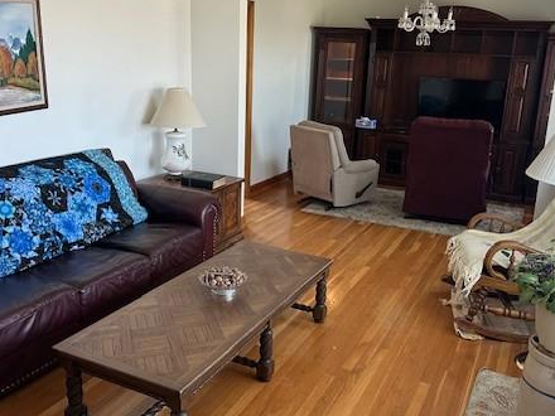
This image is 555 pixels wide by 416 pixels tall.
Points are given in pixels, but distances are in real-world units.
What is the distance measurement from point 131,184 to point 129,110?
0.72 m

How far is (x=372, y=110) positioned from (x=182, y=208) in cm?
408

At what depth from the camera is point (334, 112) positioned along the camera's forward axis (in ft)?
24.8

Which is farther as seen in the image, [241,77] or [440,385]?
[241,77]

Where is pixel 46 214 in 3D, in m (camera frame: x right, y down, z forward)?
(-1.37, 0.04, 3.34)

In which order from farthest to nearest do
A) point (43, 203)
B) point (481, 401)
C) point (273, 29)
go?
1. point (273, 29)
2. point (43, 203)
3. point (481, 401)

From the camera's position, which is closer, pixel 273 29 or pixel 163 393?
pixel 163 393

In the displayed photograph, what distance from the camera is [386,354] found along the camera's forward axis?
3220 millimetres

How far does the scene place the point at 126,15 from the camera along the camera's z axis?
424 centimetres

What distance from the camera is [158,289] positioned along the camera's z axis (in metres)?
2.93

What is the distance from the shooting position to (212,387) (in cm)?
286

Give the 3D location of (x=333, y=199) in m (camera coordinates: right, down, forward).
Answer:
(0.59, -0.09, 5.86)

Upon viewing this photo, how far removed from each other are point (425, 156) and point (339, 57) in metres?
2.54

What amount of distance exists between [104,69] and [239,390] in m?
2.56

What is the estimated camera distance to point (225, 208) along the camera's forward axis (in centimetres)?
459

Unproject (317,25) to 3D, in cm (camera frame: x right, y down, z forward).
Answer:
(54, -246, 752)

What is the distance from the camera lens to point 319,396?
9.25 feet

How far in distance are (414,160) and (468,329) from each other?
7.69 feet

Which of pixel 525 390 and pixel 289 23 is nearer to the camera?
pixel 525 390

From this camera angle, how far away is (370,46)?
7222mm

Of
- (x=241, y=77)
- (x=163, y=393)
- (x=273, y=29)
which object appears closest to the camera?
(x=163, y=393)

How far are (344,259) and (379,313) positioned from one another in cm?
98

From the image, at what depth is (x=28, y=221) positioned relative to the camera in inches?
127
